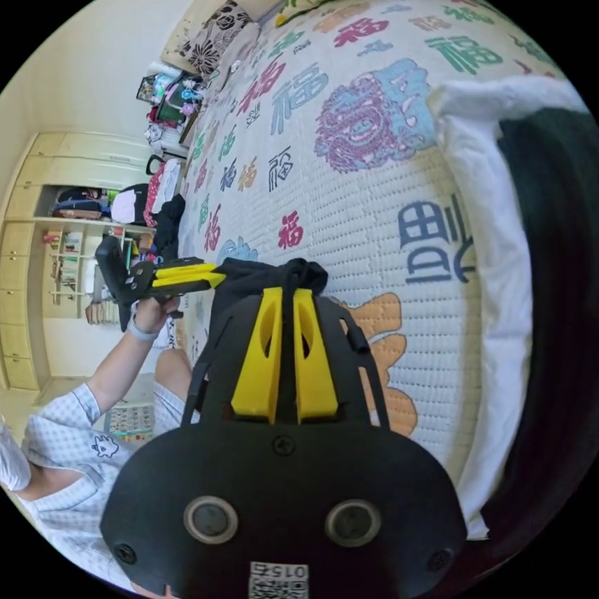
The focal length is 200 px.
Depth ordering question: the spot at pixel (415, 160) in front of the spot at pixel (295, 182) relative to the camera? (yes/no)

yes

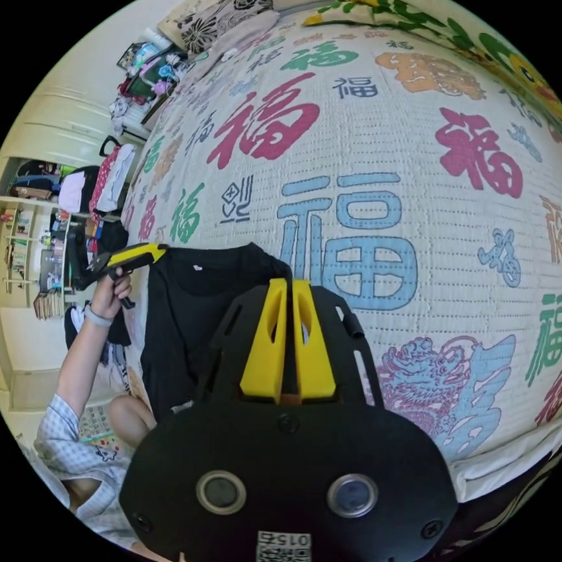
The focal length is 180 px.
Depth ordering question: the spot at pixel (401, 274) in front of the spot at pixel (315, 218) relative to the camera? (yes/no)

yes

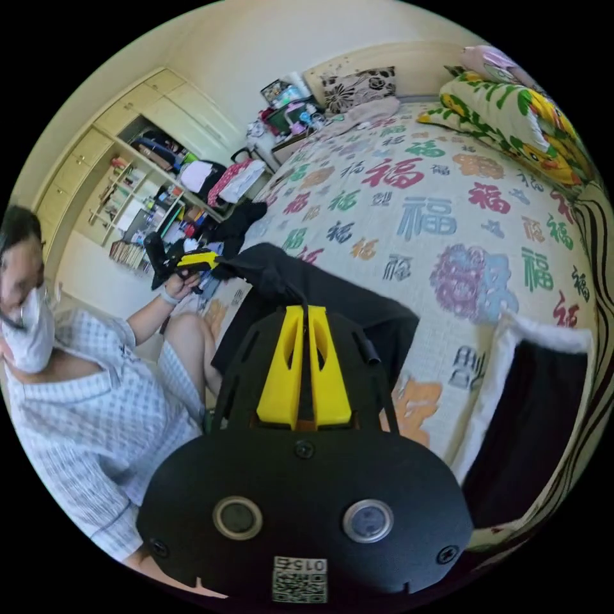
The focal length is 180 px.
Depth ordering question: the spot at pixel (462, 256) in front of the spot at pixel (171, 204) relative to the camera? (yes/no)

yes

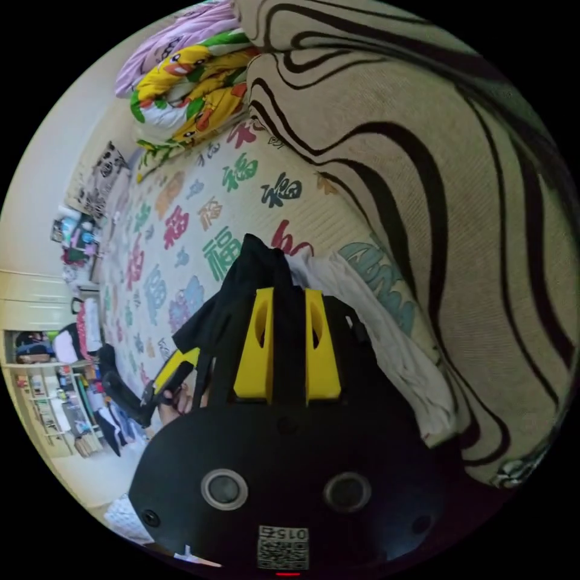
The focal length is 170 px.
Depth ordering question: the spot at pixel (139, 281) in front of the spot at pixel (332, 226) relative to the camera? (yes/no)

no

